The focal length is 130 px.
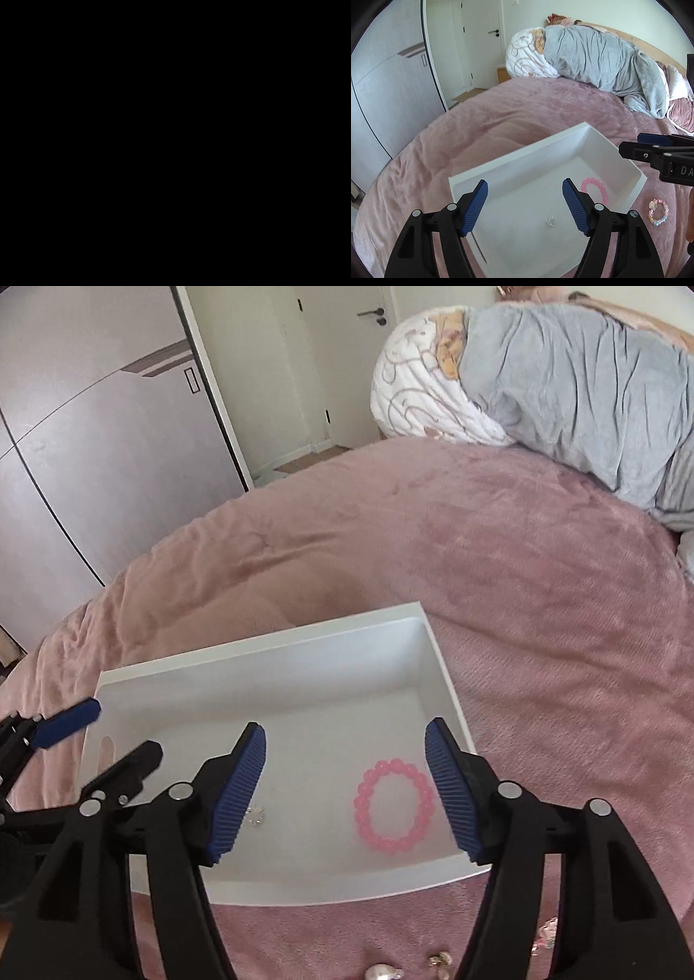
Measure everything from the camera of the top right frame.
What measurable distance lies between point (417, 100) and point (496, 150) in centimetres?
138.6

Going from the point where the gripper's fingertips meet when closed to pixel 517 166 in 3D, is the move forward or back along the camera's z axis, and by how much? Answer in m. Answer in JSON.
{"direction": "forward", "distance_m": 0.084}

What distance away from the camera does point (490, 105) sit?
0.472 meters

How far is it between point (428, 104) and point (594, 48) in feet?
5.388

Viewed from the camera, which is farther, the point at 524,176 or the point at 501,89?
the point at 501,89

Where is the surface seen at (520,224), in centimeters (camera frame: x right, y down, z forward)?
(-0.7, 14.3, 21.3)

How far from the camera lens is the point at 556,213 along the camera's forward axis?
0.226 m

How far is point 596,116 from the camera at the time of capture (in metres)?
0.455

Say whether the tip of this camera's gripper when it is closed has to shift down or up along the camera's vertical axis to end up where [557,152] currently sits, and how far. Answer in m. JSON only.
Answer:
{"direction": "up", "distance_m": 0.025}

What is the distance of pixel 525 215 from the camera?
0.738 feet

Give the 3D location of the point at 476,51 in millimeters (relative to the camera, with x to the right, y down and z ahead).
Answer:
(-769, -1552, 1598)

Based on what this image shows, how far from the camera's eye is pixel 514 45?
25.91 inches

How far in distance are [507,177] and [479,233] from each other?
0.124m

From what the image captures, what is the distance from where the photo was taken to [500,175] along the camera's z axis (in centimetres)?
20.5

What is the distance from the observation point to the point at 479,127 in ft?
1.267

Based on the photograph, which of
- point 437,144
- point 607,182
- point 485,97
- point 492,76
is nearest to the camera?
point 607,182

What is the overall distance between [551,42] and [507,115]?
56.7 centimetres

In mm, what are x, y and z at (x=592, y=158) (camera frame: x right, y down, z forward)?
(162, 26, 282)

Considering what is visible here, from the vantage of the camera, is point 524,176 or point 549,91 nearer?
point 524,176

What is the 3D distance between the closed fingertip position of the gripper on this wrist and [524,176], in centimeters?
11.9

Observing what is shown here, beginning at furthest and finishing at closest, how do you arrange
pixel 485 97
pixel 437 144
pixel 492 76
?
1. pixel 492 76
2. pixel 485 97
3. pixel 437 144

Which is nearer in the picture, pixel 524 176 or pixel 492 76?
pixel 524 176

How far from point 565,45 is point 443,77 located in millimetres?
1924

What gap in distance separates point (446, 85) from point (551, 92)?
6.488ft

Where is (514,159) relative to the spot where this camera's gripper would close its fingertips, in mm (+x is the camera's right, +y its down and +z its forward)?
(-14, -16, 69)

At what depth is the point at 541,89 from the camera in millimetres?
601

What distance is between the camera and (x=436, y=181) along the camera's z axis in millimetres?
256
